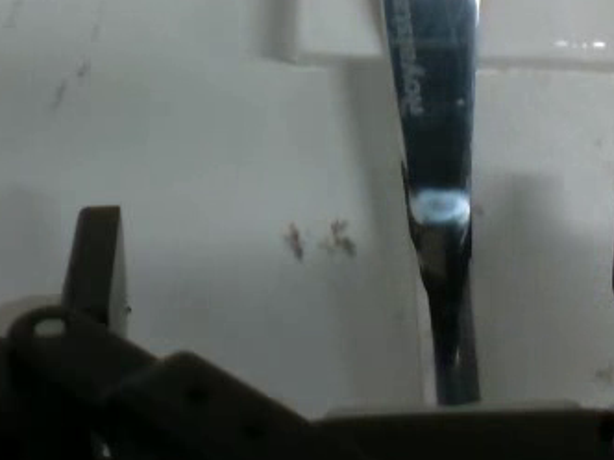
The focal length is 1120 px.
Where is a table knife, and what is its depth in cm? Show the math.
Location: (429, 28)
Edges: (387, 34), (475, 28)
Apparent size = sqrt((475 - 387)^2 + (34 - 28)^2) = 88 px
True size ≈ 1.6 cm
Depth = focal length * true size / apparent size = 1120 * 1.6 / 88 = 20.4 cm
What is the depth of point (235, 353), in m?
0.23
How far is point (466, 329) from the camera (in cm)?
21.2
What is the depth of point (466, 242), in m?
0.21
